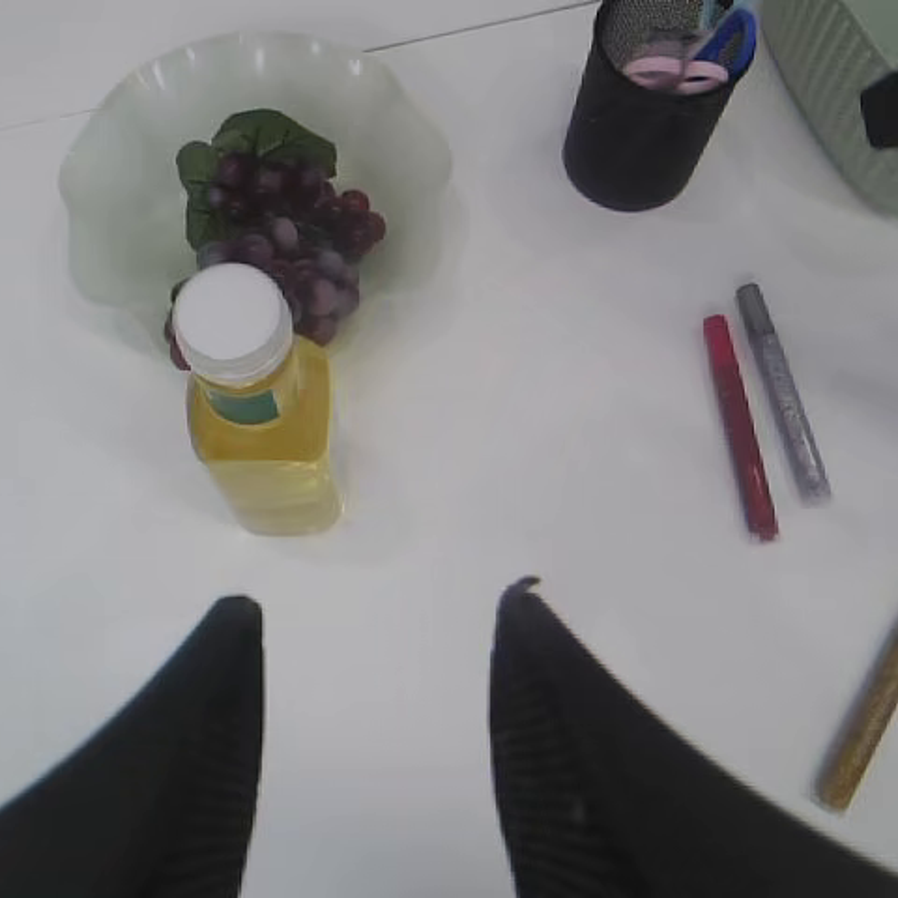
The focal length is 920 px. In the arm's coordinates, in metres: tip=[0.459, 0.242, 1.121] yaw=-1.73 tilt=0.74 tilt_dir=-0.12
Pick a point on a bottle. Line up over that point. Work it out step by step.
Bottle: pixel (257, 401)
Where the gripper would land: (388, 747)
Error right in the picture ≈ -0.049 m
Error up in the picture ≈ 0.118 m
Picture right, in the arm's axes = (cos(yaw), sin(yaw)) = (cos(-1.73), sin(-1.73)) = (-0.159, -0.987)
Picture up, in the arm's axes = (-sin(yaw), cos(yaw)) = (0.987, -0.159)
Move = error right · picture right + error up · picture up = -0.049 · (-0.159, -0.987) + 0.118 · (0.987, -0.159) = (0.124, 0.030) m
Target = tip + move = (0.459, 0.242) + (0.124, 0.030) = (0.583, 0.272) m
Distance to move = √(0.124² + 0.030²) = 0.128 m
Lined up already (within 0.02 m)? 0.128 ≥ 0.02, so no
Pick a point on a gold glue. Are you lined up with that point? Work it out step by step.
Gold glue: pixel (883, 695)
Where the gripper would land: (388, 747)
Error right in the picture ≈ 0.235 m
Error up in the picture ≈ 0.027 m
Picture right, in the arm's axes = (cos(yaw), sin(yaw)) = (cos(-1.73), sin(-1.73)) = (-0.159, -0.987)
Picture up, in the arm's axes = (-sin(yaw), cos(yaw)) = (0.987, -0.159)
Move = error right · picture right + error up · picture up = 0.235 · (-0.159, -0.987) + 0.027 · (0.987, -0.159) = (-0.011, -0.236) m
Target = tip + move = (0.459, 0.242) + (-0.011, -0.236) = (0.448, 0.006) m
Distance to move = √((-0.011)² + (-0.236)²) = 0.236 m
Lined up (within 0.02 m)? 0.236 ≥ 0.02, so no
